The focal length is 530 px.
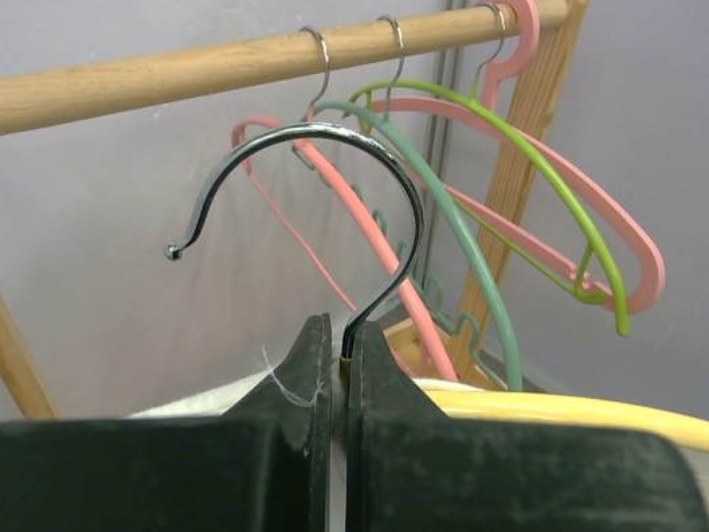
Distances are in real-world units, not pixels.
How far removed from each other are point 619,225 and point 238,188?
0.425 meters

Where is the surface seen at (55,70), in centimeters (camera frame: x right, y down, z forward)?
(-15.7, -10.3, 27.2)

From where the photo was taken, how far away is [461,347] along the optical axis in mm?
793

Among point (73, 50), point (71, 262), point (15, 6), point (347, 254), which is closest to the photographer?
point (15, 6)

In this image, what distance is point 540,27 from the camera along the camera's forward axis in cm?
47.5

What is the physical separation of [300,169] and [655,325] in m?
0.537

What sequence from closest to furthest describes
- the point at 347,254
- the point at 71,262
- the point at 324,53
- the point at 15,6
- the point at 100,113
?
the point at 100,113, the point at 324,53, the point at 15,6, the point at 71,262, the point at 347,254

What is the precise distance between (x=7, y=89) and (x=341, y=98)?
0.481 meters

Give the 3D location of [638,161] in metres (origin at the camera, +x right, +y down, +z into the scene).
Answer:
(0.359, -0.131, 0.667)

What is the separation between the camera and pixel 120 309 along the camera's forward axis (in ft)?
1.984

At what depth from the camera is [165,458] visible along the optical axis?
1.27 inches

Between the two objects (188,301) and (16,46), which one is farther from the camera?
(188,301)

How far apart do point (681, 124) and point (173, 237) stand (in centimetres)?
60.8

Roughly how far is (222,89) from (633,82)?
53.4 cm

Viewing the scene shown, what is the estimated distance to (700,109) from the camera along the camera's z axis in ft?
1.957

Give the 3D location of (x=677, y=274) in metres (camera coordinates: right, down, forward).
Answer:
(0.420, 0.011, 0.686)

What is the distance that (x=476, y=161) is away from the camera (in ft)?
2.783

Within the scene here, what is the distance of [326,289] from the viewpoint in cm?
86.9

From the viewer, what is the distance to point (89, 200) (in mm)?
522

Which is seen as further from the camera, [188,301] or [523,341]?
[523,341]

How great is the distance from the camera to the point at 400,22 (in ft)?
1.274

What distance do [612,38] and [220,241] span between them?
0.539m

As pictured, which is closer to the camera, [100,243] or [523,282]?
[100,243]
